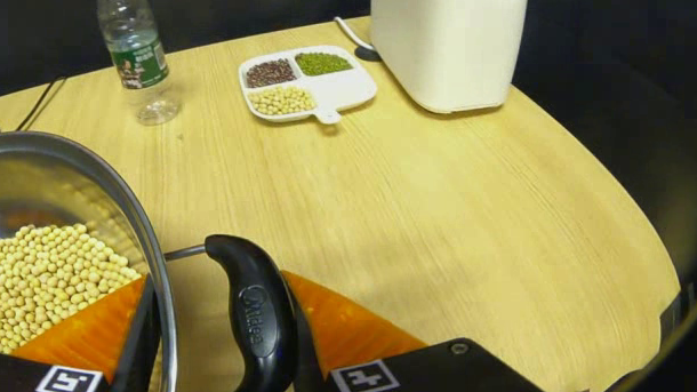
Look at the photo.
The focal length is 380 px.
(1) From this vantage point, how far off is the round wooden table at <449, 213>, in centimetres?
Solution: 32.7 cm
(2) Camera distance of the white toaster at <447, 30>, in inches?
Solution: 12.6 in
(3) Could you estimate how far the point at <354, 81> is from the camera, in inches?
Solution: 17.1 in
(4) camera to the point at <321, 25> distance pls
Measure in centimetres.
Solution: 59.8 cm
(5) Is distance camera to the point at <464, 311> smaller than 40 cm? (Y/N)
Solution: Y
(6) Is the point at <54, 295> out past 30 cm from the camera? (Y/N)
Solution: N
